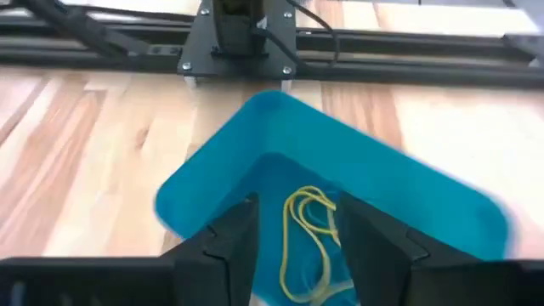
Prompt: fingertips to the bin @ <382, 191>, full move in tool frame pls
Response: Right: 7.5 cm, down: 4.8 cm and forward: 9.8 cm.

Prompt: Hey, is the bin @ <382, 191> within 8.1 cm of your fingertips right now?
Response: No.

